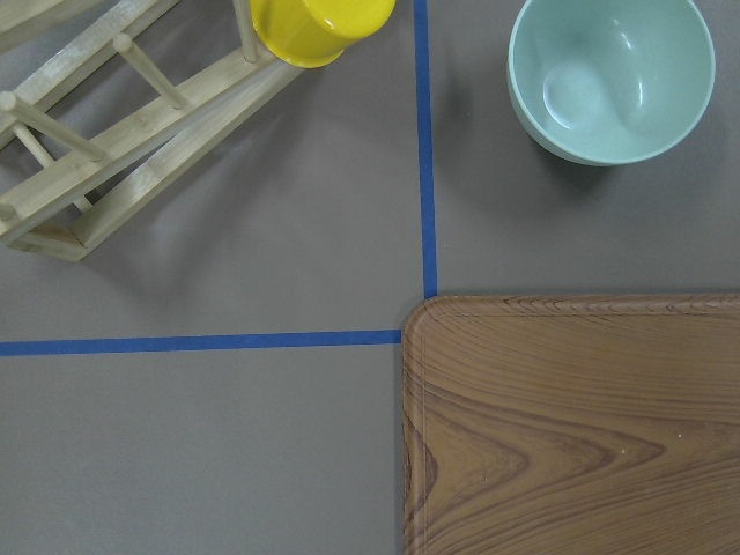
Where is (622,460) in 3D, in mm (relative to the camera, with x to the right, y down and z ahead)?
(176, 126, 376)

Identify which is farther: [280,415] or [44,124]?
[280,415]

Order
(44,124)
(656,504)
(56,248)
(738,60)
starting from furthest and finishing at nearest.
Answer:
(738,60)
(656,504)
(56,248)
(44,124)

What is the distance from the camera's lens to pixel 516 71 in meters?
0.35

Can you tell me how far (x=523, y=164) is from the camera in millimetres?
400

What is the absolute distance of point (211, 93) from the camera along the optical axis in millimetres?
337

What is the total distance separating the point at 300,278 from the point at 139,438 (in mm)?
162

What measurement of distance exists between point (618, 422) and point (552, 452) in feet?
0.17

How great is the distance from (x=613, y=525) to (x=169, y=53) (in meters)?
0.47

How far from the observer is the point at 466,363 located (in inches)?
14.90

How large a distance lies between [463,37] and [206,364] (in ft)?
1.01

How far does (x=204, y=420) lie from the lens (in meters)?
0.39

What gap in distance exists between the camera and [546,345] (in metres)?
0.38

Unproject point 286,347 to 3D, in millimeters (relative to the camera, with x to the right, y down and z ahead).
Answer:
(-61, 48, 390)

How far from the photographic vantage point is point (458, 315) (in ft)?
1.25

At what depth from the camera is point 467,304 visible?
38.2 cm

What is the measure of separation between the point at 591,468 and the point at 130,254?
1.190ft

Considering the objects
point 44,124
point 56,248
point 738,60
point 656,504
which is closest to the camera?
point 44,124

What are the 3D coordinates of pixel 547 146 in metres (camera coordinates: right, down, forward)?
(0.118, -0.090, 0.358)

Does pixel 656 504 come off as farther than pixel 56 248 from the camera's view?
Yes

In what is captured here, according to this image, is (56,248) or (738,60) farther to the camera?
(738,60)

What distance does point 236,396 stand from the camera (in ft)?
1.27
